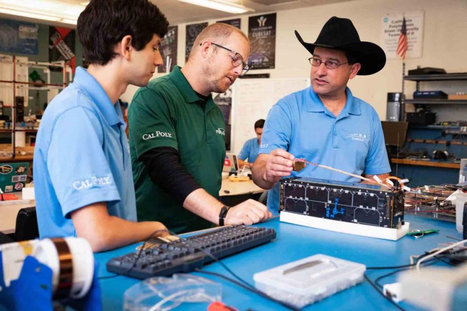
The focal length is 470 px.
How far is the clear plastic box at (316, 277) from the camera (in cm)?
103.1
